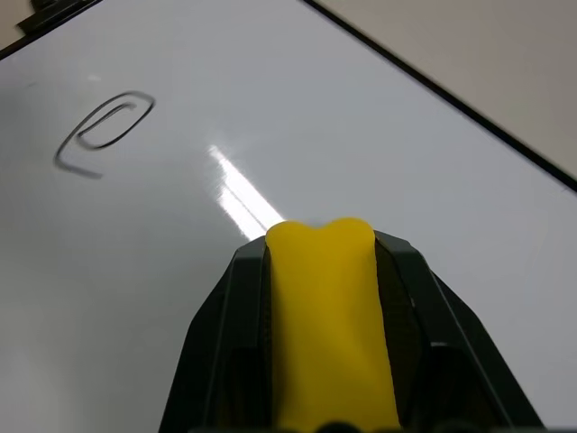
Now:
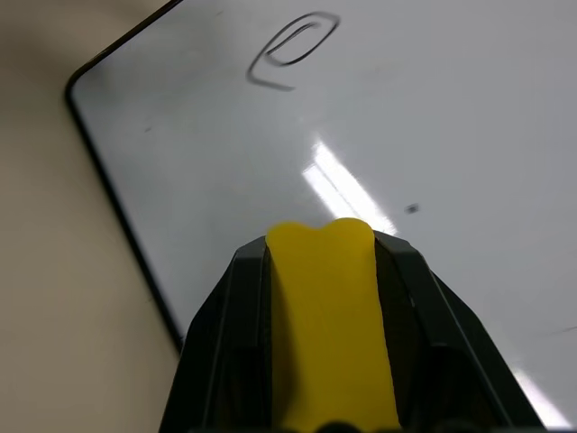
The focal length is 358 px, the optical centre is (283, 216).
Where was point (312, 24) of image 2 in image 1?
[127, 105]
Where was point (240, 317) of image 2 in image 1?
on the gripper
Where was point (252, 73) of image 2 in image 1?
[61, 158]
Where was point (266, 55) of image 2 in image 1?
[77, 137]
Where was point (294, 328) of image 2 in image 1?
moved
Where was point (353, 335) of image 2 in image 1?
moved
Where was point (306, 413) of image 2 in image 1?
moved
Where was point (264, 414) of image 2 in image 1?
on the gripper
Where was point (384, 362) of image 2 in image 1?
on the gripper
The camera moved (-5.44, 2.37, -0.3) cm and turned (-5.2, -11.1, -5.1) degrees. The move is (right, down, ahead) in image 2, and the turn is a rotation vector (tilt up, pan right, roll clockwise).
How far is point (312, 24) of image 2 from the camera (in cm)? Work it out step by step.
Match in image 1: (127, 105)
Lens distortion: small
With the camera's turn undone = (127, 105) rotated by (5.2, 11.1, 5.1) degrees = (212, 66)
Parallax in x = 212 − 312 = -100 px
Pixels from centre = 212 − 283 = -71 px
Depth = (focal length × move right − pixels from centre × move ahead) / parallax = (358 × (-5.44) − (-71) × (-0.3)) / (-100) = (-1947.52 − 21.3) / (-100) = -1968.82 / (-100) = 19.7 cm
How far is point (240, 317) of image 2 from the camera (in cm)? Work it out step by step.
Match in image 1: it moves with the camera, so can't triangulate
Depth by eye ≈ 6.6 cm
